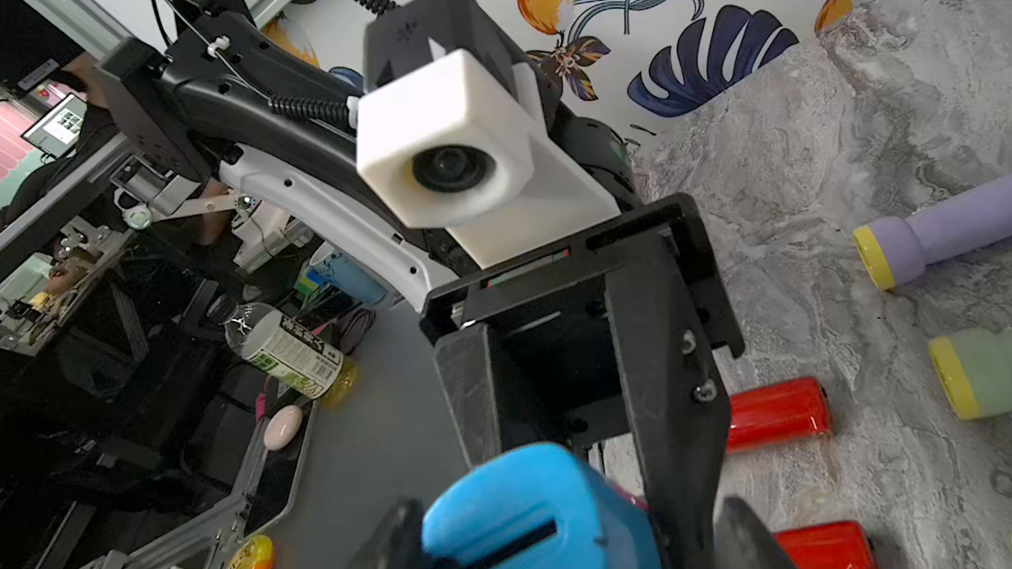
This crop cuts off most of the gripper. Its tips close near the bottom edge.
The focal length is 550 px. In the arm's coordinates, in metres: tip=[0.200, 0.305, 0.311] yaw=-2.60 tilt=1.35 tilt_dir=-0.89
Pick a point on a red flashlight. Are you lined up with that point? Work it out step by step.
Red flashlight: at (829, 548)
Where the gripper would land if lowered vertically: (575, 532)
Gap right in the picture ≈ 0.000 m
Gap up in the picture ≈ 0.081 m (measured parallel to the ground, though from here the point appears below the landing spot)
Picture right, in the arm's axes = (cos(yaw), sin(yaw)) = (cos(-2.60), sin(-2.60)) = (-0.857, -0.516)
Picture up, in the arm's axes = (-sin(yaw), cos(yaw)) = (0.516, -0.857)
Move = gap right × picture right + gap up × picture up = 0.000 × (-0.857, -0.516) + 0.081 × (0.516, -0.857) = (0.042, -0.069) m
New position = tip + move = (0.200, 0.305) + (0.042, -0.069) = (0.242, 0.236) m
Length of the move = √(0.042² + (-0.069)²) = 0.081 m
Lined up (within 0.02 m)? 0.081 ≥ 0.02, so no
